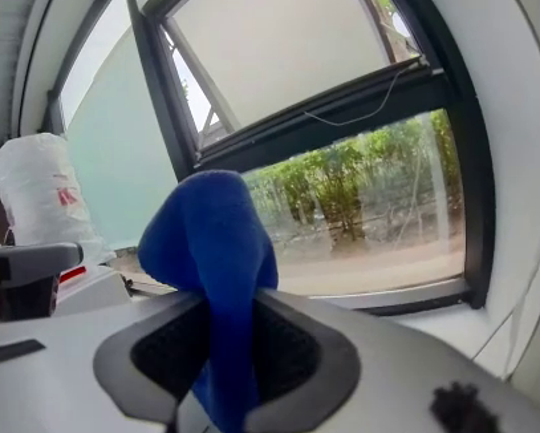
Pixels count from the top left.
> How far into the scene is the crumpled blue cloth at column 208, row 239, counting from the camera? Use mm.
approx. 95 millimetres
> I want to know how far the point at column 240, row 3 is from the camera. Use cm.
approx. 55.1 centimetres
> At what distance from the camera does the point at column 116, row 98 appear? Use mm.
approx. 844 millimetres
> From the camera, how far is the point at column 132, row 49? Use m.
approx. 0.681 metres
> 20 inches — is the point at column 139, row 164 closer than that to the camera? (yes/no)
no
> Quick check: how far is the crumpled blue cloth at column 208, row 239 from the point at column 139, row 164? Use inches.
approx. 44.7 inches
